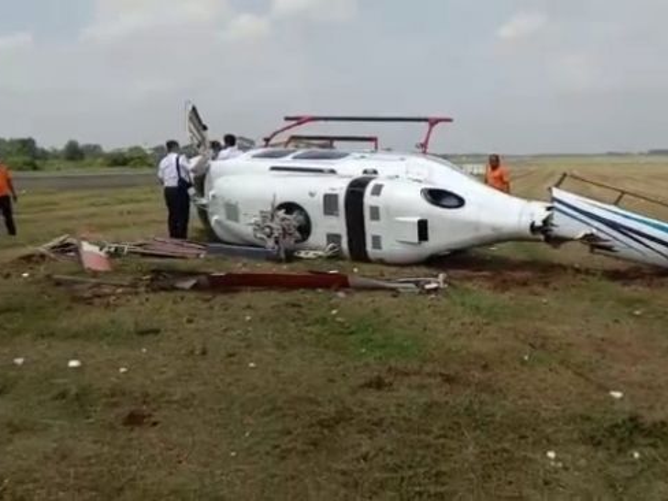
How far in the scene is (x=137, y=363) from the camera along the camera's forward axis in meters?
6.70

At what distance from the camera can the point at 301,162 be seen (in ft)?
40.5

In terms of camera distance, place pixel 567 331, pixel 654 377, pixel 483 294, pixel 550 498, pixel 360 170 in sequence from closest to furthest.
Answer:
pixel 550 498 → pixel 654 377 → pixel 567 331 → pixel 483 294 → pixel 360 170

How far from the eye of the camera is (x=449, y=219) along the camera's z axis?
35.1 ft

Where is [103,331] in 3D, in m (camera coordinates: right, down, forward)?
(-2.21, 0.78, 7.67)

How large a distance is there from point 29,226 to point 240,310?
36.2 feet

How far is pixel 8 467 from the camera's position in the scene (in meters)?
4.60

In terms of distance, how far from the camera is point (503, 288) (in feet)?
32.7

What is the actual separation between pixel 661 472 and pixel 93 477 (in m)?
3.20

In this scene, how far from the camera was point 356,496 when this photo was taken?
170 inches

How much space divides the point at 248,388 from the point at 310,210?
5.87 meters

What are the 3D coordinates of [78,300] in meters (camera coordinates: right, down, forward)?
(-2.92, 0.57, 9.15)

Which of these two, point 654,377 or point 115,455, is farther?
point 654,377

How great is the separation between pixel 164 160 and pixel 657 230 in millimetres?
8303

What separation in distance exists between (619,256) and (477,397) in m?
5.25

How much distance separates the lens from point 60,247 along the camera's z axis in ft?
40.5

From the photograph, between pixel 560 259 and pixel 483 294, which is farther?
pixel 560 259

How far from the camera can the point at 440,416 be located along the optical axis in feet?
17.9

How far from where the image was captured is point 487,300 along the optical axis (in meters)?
9.10

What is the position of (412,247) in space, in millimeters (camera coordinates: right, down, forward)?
(1068, -47, 11036)

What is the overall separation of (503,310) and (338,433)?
3949 millimetres

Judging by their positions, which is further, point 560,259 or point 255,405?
point 560,259

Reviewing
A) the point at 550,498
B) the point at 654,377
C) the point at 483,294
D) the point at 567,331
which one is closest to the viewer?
the point at 550,498
